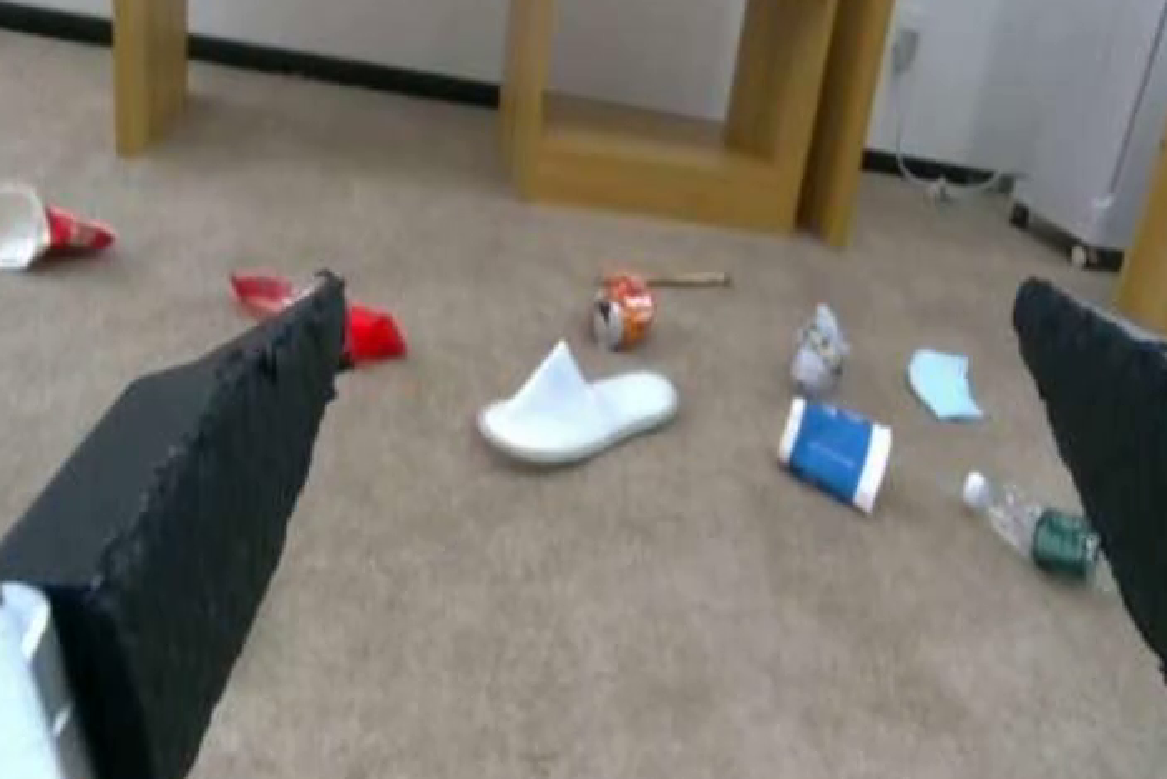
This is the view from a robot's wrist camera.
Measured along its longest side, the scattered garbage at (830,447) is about 11.8 cm.
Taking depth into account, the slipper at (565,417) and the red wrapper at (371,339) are 25.0 cm apart.
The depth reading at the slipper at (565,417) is 86.8 cm.
